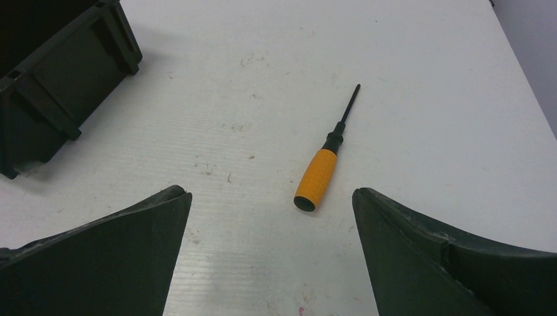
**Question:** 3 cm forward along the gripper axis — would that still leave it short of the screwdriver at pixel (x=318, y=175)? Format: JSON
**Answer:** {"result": true}

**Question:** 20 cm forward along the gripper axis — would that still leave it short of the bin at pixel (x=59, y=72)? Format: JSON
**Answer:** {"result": false}

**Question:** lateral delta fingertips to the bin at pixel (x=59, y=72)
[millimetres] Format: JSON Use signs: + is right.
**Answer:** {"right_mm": -168}

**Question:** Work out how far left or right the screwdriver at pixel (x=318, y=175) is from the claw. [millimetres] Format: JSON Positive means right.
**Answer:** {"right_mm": 38}

